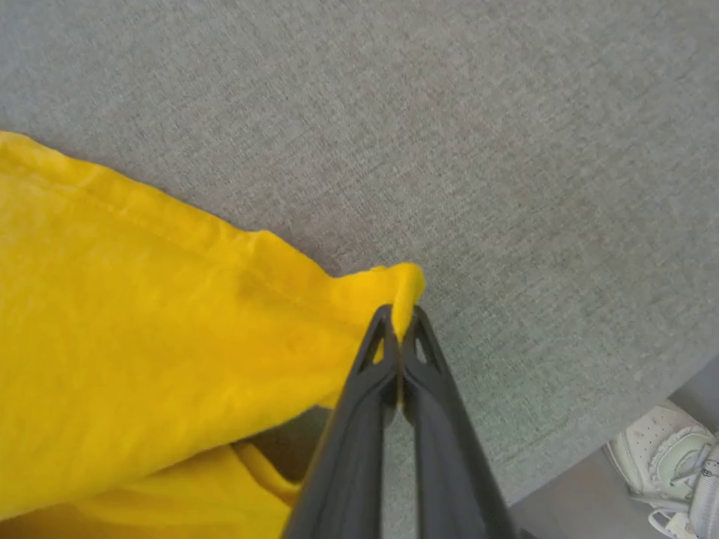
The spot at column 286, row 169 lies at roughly 0.145m from the camera.
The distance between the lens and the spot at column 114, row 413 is 0.125m.
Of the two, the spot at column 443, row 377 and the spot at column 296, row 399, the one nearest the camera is the spot at column 443, row 377.
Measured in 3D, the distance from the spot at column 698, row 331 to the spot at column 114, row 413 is 0.197m.
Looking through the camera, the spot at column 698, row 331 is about 0.115m away.
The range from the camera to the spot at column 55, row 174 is 0.156m.
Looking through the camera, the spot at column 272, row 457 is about 0.130m away.
